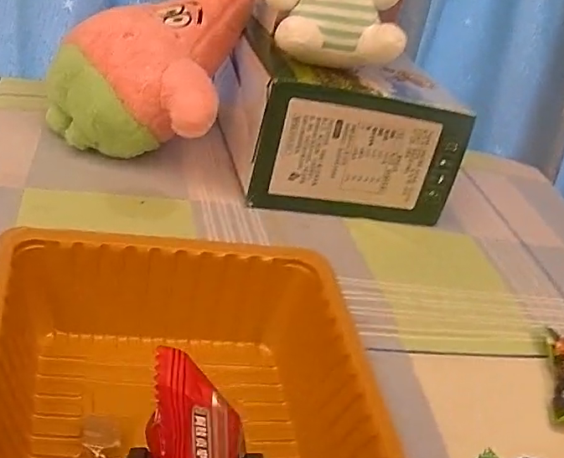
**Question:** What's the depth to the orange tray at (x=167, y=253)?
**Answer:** around 38.8 centimeters

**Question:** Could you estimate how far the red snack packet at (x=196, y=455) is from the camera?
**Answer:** around 13.6 centimeters

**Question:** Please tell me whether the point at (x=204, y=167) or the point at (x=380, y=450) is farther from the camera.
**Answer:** the point at (x=204, y=167)

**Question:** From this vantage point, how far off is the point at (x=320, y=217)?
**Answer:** around 59.3 centimeters

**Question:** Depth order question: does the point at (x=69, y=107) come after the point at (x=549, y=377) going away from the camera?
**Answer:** yes

